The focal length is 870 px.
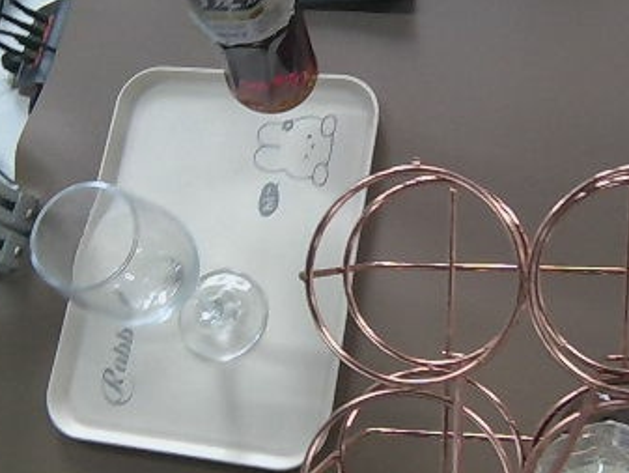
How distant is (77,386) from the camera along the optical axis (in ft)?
2.220

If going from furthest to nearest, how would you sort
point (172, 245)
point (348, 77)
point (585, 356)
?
point (348, 77) → point (585, 356) → point (172, 245)

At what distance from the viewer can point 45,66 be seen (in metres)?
0.876

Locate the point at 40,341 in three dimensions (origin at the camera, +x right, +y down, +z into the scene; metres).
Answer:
(-0.214, 0.082, 0.699)

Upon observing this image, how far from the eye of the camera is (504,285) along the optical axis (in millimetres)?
609

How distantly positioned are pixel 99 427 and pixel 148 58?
307 millimetres

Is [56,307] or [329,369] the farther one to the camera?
[56,307]

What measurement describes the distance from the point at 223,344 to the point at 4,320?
18.9 centimetres

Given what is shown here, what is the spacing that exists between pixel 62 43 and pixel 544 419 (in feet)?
1.698

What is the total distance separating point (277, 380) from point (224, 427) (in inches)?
1.99

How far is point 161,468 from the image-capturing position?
0.638 meters

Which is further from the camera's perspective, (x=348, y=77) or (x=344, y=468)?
(x=348, y=77)

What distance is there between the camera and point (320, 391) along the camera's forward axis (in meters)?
0.621

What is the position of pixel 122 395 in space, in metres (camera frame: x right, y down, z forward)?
(-0.144, 0.120, 0.663)

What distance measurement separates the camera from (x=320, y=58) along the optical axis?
70.8cm

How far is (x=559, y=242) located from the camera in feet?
1.993

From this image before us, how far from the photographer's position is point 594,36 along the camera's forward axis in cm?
64.7

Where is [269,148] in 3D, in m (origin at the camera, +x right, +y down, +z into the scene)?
(-0.035, -0.069, 0.694)

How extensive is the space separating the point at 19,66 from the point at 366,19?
387mm

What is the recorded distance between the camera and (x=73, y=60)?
2.541ft

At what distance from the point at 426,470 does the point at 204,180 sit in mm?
286

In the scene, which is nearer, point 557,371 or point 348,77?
point 557,371

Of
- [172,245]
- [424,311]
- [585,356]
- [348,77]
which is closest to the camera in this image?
[172,245]
